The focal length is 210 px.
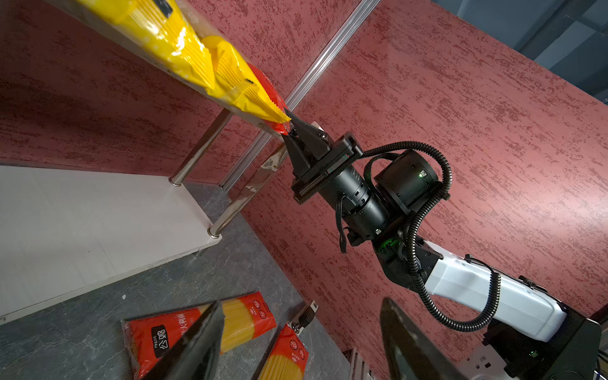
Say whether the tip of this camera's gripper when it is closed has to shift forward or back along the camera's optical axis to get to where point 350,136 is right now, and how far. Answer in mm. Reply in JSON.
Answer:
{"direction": "forward", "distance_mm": 148}

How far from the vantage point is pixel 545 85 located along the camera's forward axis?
0.583 meters

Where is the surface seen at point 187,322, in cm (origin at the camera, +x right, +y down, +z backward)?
(-19.2, 21.0, -35.8)

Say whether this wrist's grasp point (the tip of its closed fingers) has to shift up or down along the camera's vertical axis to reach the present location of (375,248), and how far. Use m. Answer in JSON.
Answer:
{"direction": "down", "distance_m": 0.024}

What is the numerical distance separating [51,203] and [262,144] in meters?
0.615

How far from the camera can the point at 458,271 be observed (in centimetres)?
25.4

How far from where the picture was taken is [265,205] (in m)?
0.843

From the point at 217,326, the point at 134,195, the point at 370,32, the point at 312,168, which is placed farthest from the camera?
the point at 370,32

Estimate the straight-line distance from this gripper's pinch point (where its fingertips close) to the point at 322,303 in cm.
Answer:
73.2

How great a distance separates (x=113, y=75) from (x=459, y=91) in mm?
869

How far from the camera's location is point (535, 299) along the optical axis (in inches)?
9.84

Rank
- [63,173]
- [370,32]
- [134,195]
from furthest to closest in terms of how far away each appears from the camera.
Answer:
[370,32] → [134,195] → [63,173]

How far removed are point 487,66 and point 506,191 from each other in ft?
1.131

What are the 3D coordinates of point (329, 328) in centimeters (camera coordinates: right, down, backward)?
(9.4, 45.0, -73.3)

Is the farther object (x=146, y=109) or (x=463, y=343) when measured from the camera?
(x=463, y=343)

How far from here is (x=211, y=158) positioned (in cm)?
74.2

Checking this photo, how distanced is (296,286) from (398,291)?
344 mm

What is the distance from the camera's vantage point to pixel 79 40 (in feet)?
1.097

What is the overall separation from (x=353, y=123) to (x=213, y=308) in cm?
74.2

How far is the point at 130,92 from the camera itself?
0.433 meters

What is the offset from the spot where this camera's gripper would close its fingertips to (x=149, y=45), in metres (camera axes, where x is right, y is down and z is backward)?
(-0.068, -0.111, -0.002)

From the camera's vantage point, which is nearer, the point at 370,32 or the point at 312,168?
the point at 312,168

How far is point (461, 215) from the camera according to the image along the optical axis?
628 mm

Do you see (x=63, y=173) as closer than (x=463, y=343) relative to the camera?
Yes

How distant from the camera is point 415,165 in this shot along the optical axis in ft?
0.865

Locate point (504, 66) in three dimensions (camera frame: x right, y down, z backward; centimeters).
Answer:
(58.5, -33.0, -61.5)

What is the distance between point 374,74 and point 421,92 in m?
0.163
